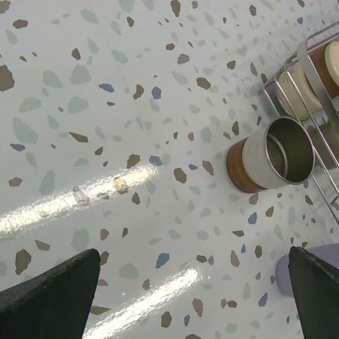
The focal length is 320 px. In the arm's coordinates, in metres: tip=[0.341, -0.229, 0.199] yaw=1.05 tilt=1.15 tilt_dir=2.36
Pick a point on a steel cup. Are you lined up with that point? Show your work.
Steel cup: pixel (267, 154)
Spot straight below the gripper: (100, 264)
Gap right in the image ≈ 0.137 m
Gap up in the image ≈ 0.112 m
Image right, in the arm's axes = (cos(yaw), sin(yaw)) = (cos(1.05), sin(1.05)) = (0.498, 0.867)
Image up, in the arm's axes = (-sin(yaw), cos(yaw)) = (-0.867, 0.498)
Move = gap right × image right + gap up × image up = 0.137 × (0.498, 0.867) + 0.112 × (-0.867, 0.498) = (-0.029, 0.175) m
Target = tip + move = (0.341, -0.229) + (-0.029, 0.175) = (0.312, -0.054) m
Length of the move = √((-0.029)² + 0.175²) = 0.177 m
Lined up (within 0.02 m)? 0.177 ≥ 0.02, so no
